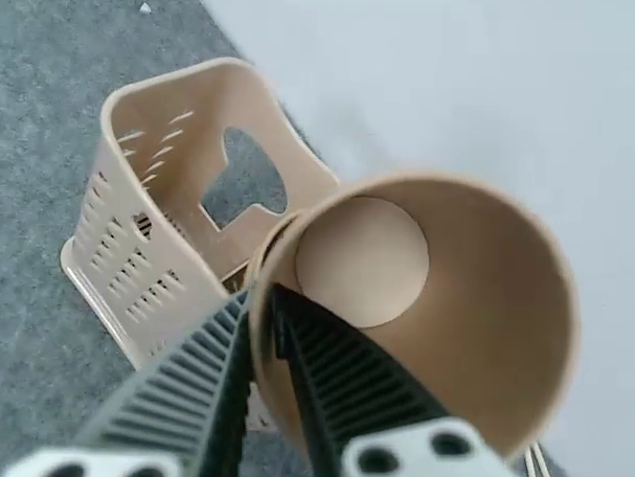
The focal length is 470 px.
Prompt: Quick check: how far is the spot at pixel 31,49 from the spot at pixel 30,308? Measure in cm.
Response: 17.8 cm

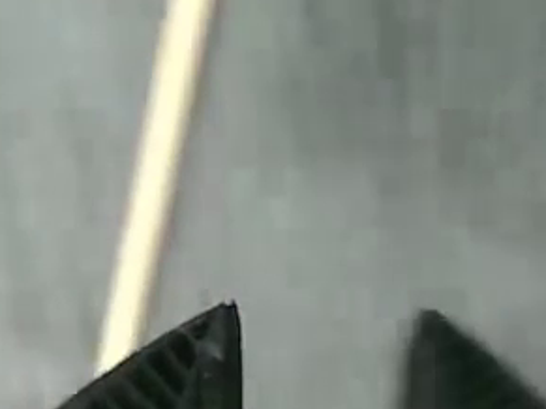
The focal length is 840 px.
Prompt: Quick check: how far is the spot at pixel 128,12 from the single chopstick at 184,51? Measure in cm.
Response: 1.2 cm

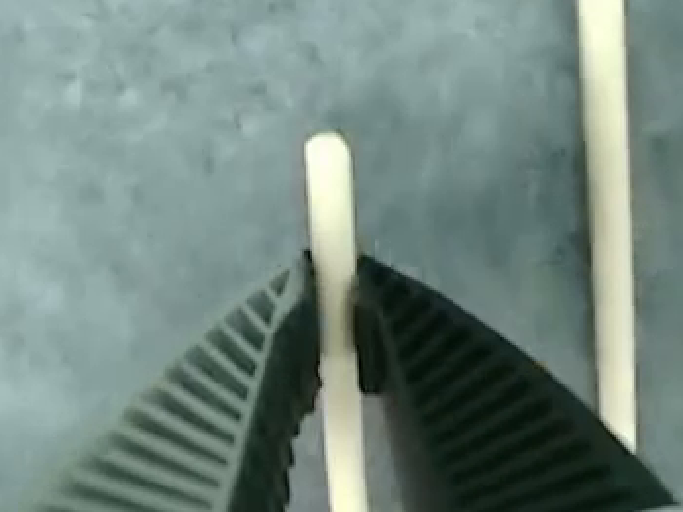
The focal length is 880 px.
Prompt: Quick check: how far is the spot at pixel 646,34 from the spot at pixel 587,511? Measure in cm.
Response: 8.0 cm

